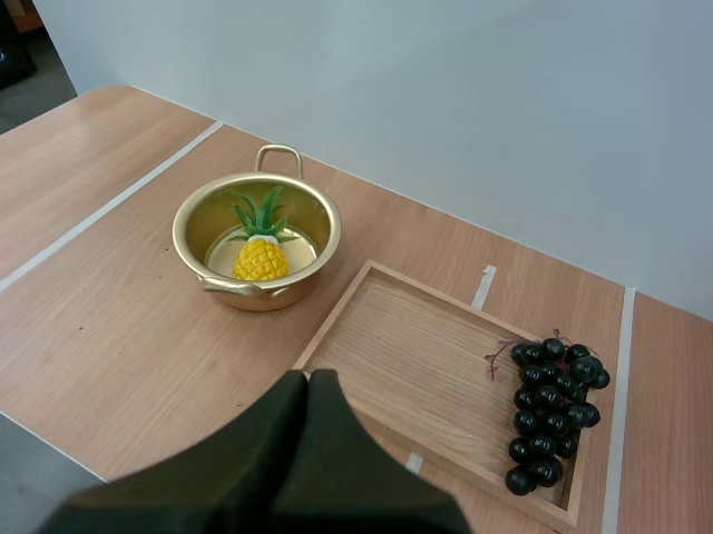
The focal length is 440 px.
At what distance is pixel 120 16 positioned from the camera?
1.992ft

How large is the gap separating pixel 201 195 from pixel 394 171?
251 mm

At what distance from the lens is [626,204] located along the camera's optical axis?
0.46 meters

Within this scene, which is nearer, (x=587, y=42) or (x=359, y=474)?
(x=359, y=474)

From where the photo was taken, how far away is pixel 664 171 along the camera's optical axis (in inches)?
16.68

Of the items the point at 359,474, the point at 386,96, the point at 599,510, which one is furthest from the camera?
the point at 386,96

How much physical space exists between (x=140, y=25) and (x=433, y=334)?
0.58 meters

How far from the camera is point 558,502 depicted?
0.36 meters

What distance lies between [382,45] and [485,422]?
0.40 m

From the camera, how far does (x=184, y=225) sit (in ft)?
1.42

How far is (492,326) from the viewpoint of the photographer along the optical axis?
454 millimetres

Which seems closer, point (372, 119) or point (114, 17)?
point (372, 119)

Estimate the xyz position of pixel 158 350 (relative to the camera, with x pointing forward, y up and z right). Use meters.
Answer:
(0.417, -0.078, -0.195)

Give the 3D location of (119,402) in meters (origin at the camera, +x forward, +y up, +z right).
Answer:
(0.383, -0.117, -0.214)

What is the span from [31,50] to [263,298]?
2588mm

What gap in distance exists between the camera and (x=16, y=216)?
1.660 feet

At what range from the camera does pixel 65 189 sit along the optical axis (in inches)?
21.34

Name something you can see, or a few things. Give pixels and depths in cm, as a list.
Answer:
- wooden tray (412, 368): 42.5 cm
- small yellow pineapple (261, 258): 43.2 cm
